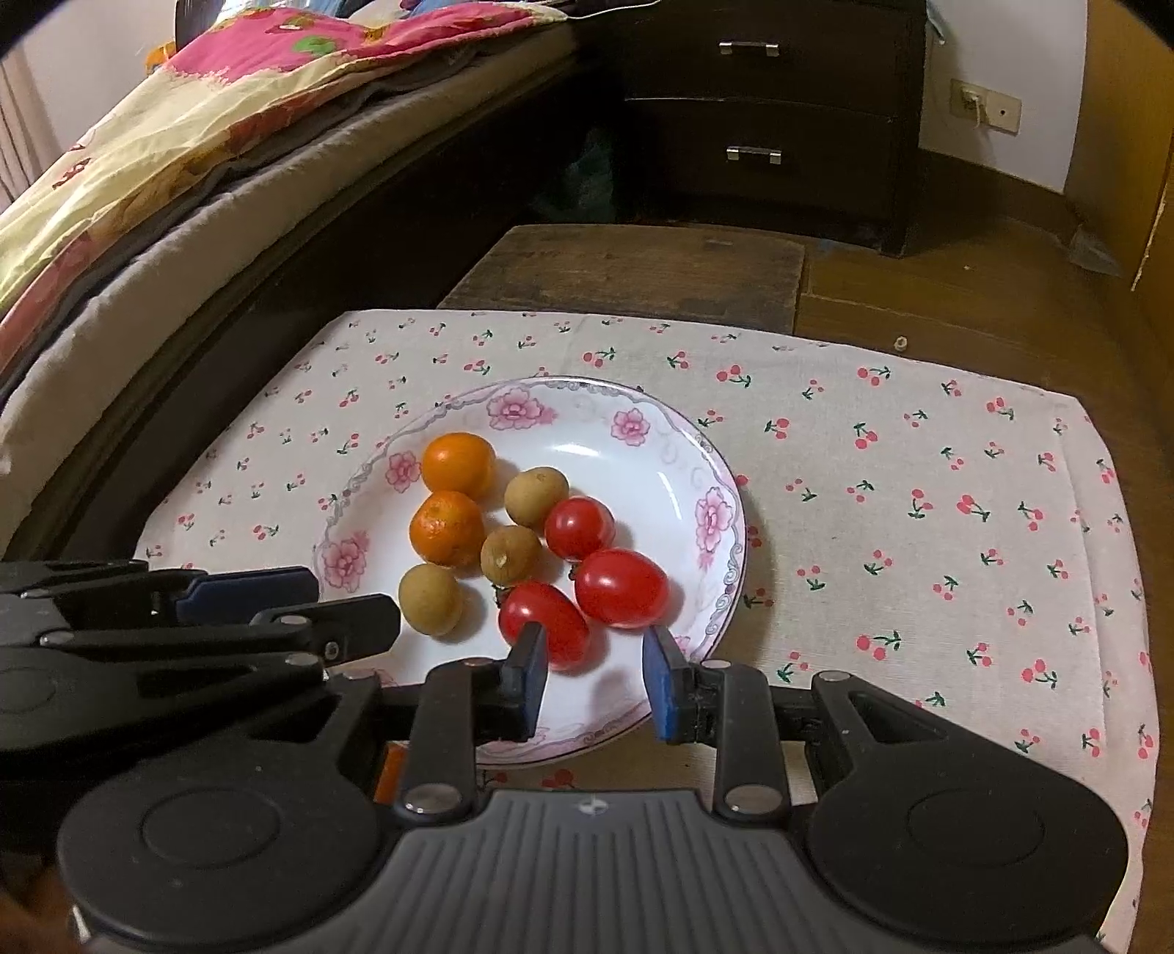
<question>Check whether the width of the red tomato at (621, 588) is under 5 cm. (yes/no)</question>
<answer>yes</answer>
